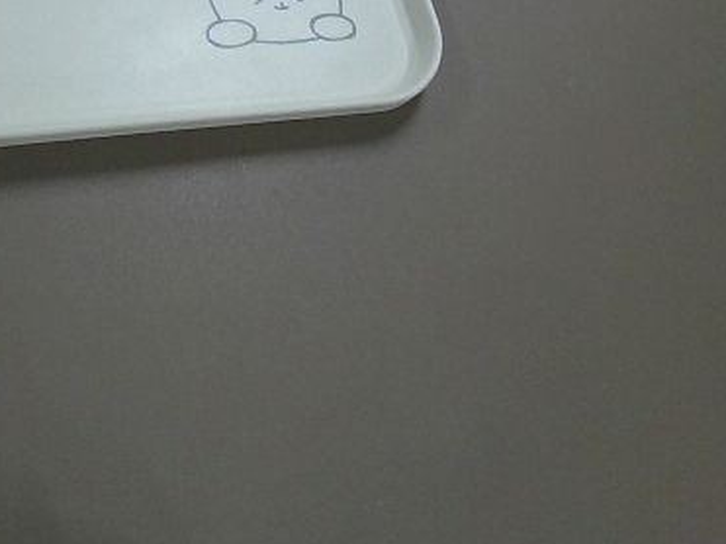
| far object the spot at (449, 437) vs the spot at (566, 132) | the spot at (566, 132) |
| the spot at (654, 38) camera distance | 41.3 centimeters |
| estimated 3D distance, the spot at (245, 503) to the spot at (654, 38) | 27.5 centimeters |
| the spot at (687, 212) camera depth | 38.2 centimeters |
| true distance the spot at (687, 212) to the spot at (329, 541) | 20.5 centimeters |
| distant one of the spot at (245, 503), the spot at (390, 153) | the spot at (390, 153) |
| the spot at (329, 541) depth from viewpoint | 28.1 centimeters |
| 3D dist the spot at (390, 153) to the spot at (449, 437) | 10.7 centimeters |
